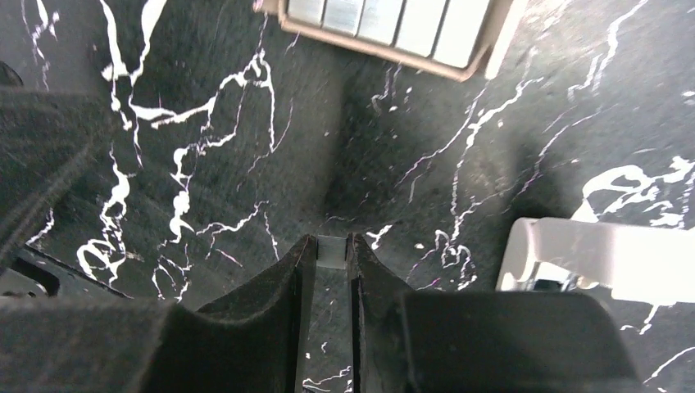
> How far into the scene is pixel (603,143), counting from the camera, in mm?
132mm.
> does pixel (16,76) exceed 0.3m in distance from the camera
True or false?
False.
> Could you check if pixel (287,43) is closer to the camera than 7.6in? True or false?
True.
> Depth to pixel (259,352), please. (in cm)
6.5cm.
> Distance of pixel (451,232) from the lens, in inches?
6.3in.
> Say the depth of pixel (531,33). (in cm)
12.0cm.
